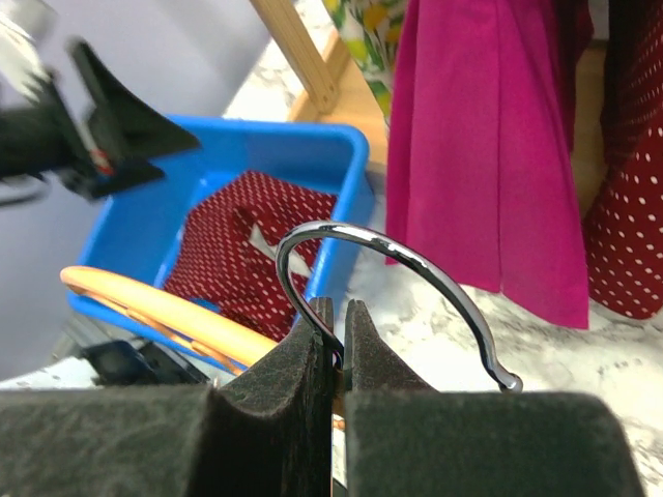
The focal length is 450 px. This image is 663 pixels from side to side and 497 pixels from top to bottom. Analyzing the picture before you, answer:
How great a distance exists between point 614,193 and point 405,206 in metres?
0.130

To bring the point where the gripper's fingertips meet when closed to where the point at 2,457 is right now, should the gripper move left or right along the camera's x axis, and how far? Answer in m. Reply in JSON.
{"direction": "left", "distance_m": 0.027}

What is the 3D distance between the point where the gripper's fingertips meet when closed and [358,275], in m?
0.451

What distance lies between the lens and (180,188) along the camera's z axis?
74.8 cm

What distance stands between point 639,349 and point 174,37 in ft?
2.619

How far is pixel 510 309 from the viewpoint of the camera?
0.502 meters

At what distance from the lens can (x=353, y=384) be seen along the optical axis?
0.257 ft

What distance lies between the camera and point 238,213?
553 mm

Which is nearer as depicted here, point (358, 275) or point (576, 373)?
point (576, 373)

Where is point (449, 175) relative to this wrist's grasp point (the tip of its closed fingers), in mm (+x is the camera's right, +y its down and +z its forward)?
(66, -63, 111)

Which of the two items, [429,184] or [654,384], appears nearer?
[429,184]

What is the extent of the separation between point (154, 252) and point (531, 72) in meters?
0.644

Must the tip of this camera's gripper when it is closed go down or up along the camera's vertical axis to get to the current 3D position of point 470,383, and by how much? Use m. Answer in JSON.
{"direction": "down", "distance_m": 0.131}

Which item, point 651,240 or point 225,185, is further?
point 225,185

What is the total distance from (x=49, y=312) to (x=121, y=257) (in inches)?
7.95

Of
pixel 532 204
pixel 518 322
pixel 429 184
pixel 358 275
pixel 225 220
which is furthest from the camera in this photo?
pixel 225 220

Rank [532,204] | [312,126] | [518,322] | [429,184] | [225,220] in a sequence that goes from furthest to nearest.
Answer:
[225,220] > [312,126] > [518,322] > [429,184] > [532,204]

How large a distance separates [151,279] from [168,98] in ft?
1.023

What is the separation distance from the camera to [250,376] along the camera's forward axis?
84mm

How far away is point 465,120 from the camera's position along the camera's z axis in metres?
0.231

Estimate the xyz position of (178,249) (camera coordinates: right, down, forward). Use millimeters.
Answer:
(-247, 1, 744)

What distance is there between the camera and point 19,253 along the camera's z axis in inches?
27.58

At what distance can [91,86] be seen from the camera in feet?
1.182

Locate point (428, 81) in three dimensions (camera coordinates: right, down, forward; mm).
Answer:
(51, -88, 234)

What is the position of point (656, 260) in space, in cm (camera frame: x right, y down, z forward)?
(19.8, 0.7, 26.0)

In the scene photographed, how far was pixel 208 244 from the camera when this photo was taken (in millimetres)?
651

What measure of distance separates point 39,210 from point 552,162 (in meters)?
0.728
